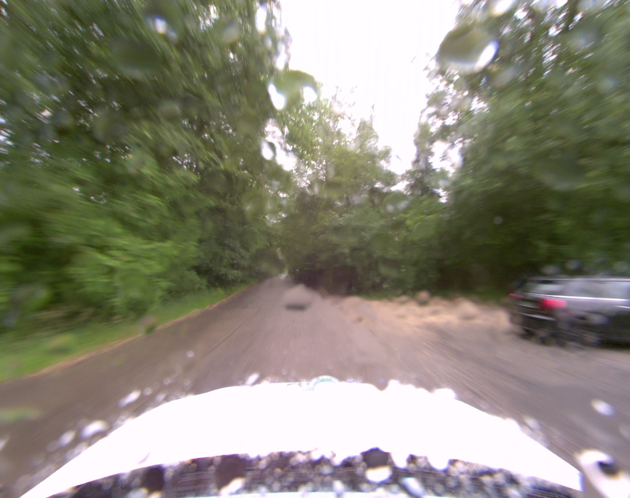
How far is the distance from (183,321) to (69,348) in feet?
12.9

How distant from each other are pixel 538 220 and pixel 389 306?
732cm

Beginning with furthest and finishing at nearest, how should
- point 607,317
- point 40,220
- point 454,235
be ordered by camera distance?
point 454,235 → point 40,220 → point 607,317

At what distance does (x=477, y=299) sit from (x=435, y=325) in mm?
7838

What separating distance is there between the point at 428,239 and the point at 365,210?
18.2 feet

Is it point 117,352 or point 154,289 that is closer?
point 117,352

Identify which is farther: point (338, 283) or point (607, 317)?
point (338, 283)

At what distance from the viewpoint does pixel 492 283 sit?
18.2 m

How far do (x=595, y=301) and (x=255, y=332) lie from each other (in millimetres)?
7229

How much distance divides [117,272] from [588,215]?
14964mm

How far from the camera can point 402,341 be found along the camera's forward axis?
21.5ft

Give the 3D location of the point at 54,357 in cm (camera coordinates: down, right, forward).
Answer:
(185, -452, 488)

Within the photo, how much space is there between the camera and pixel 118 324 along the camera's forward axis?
705 cm

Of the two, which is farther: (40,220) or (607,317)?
(40,220)

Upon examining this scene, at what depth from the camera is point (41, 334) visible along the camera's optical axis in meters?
5.85

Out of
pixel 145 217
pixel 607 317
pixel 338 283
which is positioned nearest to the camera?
pixel 607 317

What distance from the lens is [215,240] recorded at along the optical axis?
17007 millimetres

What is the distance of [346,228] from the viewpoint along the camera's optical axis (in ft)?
59.9

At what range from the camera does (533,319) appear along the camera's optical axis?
634 centimetres

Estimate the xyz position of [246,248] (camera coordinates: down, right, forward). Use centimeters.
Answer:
(2, -535, 2302)

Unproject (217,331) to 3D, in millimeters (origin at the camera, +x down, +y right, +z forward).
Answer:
(2142, -2576, 7614)

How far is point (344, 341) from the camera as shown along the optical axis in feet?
20.9

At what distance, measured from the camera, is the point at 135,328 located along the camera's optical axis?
7.22 m
